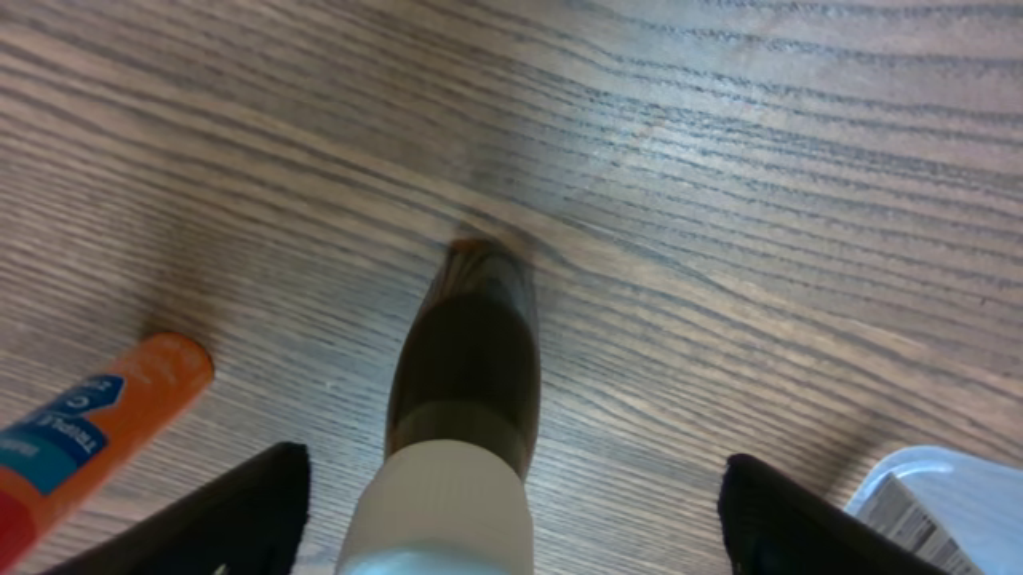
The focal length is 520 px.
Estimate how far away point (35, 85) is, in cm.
15.6
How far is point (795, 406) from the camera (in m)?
0.187
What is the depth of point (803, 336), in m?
0.178
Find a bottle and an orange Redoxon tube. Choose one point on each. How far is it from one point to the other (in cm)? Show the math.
Bottle: pixel (441, 521), depth ~ 7.0 cm
Orange Redoxon tube: pixel (69, 444), depth ~ 13.3 cm
Difference across the image ~ 10.5 cm
Depth difference = 13.3 - 7.0 = 6.3 cm
Straight-line distance = sqrt(difference across the image**2 + depth difference**2) = sqrt(10.5**2 + 6.3**2) = 12.2 cm
